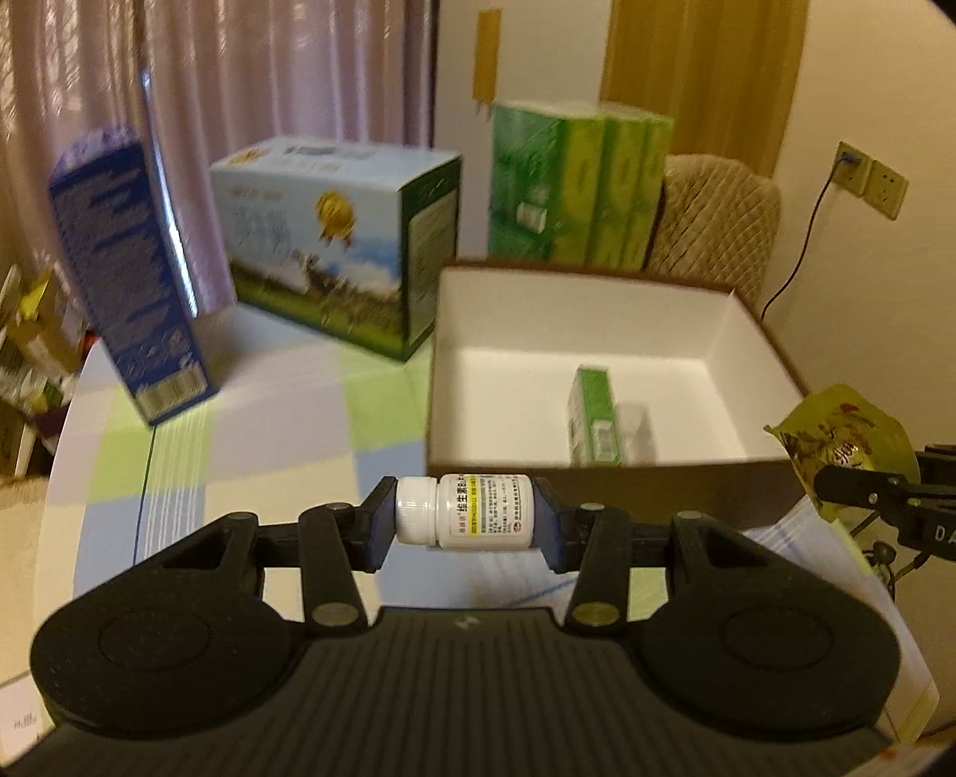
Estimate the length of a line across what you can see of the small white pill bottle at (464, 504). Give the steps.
Real span ≈ 2.4 cm
Edge pixels: (464, 549), (465, 474)
Span in the image = sqrt((465 - 464)^2 + (549 - 474)^2) = 75 px
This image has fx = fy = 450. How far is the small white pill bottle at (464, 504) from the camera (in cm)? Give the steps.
Distance = focal length * real span / span in the image = 450 * 2.4 / 75 = 14.4 cm
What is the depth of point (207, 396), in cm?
42.1
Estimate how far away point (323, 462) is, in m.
0.385
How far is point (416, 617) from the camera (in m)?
0.060
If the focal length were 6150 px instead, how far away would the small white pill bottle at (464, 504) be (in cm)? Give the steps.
Distance = focal length * real span / span in the image = 6150 * 2.4 / 75 = 196.8 cm
